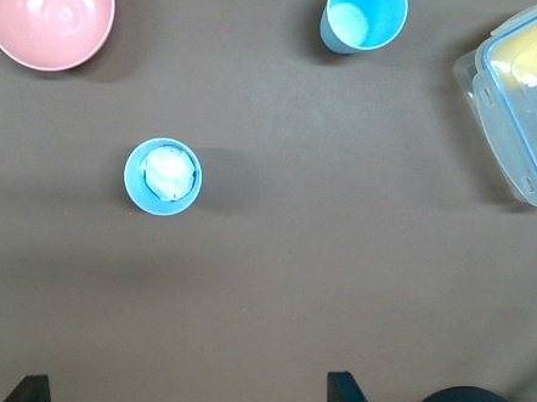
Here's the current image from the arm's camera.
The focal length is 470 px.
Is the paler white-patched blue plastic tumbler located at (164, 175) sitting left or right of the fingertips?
left
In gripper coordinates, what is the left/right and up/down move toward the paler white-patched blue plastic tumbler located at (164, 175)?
left by 4.8 centimeters, up by 5.5 centimeters
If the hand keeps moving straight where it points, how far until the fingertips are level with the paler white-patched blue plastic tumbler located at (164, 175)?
35.8 centimeters
